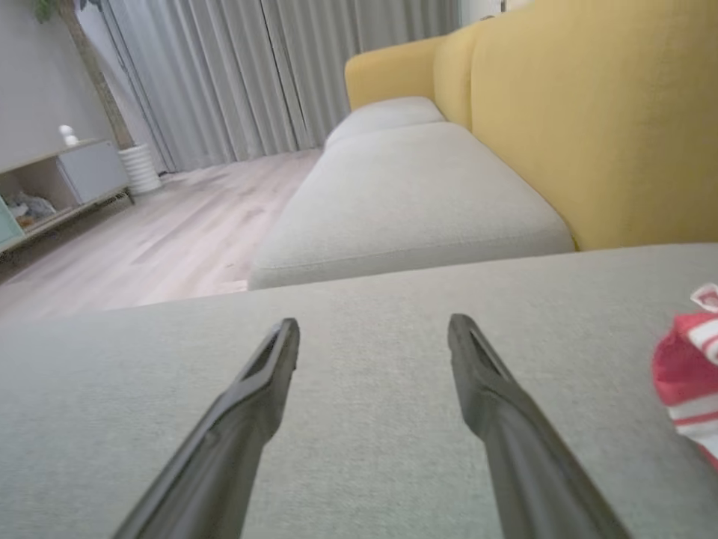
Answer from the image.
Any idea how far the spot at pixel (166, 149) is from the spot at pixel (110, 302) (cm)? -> 283.3 cm.
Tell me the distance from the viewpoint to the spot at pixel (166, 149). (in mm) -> 3758 mm.
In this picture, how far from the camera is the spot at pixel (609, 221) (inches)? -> 20.9 in.
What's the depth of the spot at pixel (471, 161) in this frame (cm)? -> 87.5 cm.
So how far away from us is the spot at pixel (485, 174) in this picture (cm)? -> 77.8 cm.
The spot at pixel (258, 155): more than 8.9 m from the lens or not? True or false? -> False.
